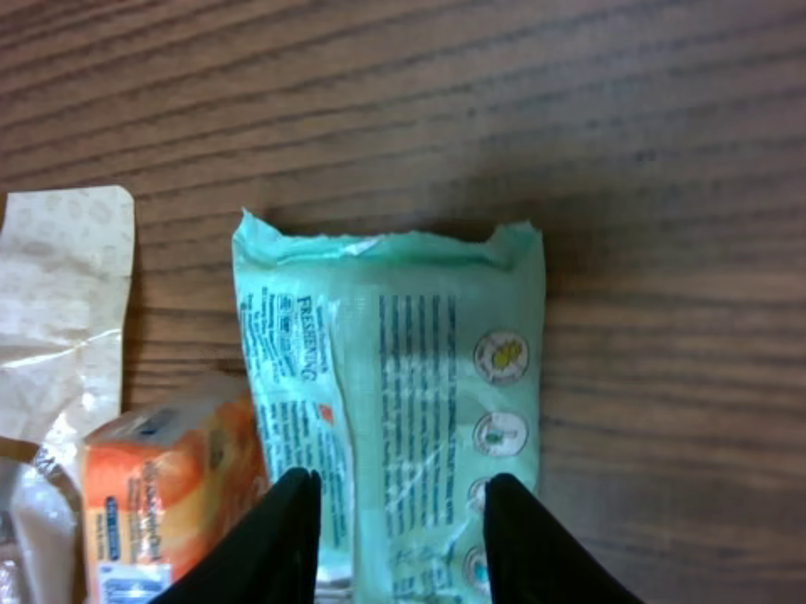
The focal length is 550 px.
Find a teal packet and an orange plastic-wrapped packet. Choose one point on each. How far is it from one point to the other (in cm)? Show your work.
Teal packet: at (390, 319), depth: about 12.2 cm
Orange plastic-wrapped packet: at (173, 463), depth: about 11.3 cm
Difference across the image: about 5.4 cm
Depth difference = 12.2 - 11.3 = 0.9 cm
Straight-line distance = sqrt(difference across the image^2 + depth difference^2) = sqrt(5.4^2 + 0.9^2) = 5.5 cm
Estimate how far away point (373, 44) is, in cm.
14.0
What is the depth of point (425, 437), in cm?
12.6
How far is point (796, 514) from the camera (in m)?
0.136
